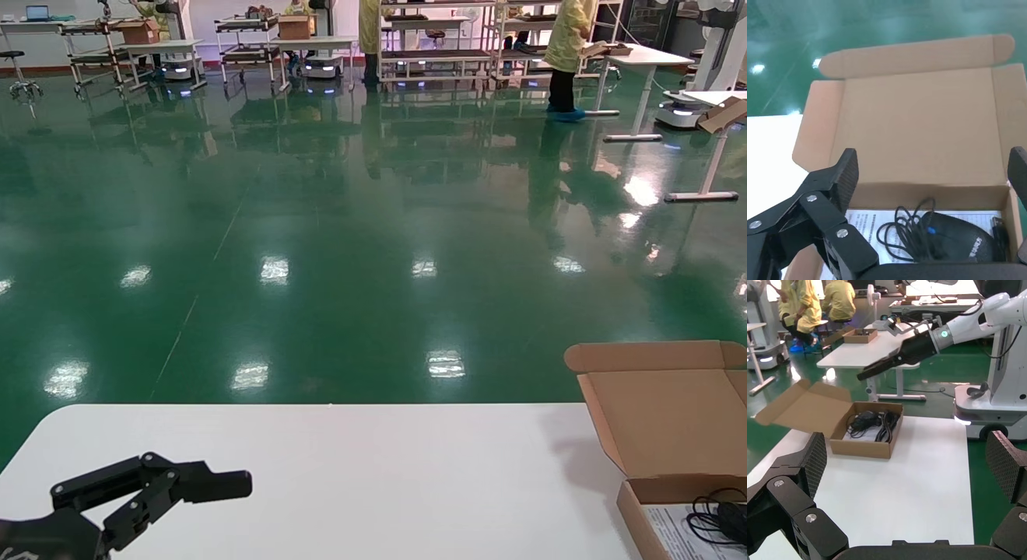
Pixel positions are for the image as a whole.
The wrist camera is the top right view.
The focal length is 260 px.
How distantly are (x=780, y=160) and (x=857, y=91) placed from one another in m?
0.18

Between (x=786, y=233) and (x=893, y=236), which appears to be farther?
(x=893, y=236)

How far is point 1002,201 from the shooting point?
0.934 ft

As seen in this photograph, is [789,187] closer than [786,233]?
No

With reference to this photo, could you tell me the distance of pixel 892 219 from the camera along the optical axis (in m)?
0.33

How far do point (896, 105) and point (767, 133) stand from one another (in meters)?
0.28

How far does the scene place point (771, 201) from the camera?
0.41m

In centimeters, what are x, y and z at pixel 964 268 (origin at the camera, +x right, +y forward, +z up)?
(2.1, 6.5, -3.4)

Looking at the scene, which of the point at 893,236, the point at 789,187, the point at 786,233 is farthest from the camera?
the point at 789,187

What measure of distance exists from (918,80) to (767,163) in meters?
0.29

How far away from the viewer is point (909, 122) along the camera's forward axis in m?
0.34

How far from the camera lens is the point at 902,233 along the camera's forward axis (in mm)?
306

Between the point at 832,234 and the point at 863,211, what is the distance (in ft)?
0.90

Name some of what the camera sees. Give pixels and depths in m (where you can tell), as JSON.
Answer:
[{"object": "black mouse", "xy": [956, 236]}, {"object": "coiled black cable", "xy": [904, 230]}, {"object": "white printed sheet", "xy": [866, 225], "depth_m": 0.339}]

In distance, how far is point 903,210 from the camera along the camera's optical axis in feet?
1.08

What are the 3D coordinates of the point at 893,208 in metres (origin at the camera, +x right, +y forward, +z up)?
(0.009, 0.343, -0.092)

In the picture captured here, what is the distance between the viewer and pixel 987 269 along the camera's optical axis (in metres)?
0.06

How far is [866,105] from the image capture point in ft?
1.26
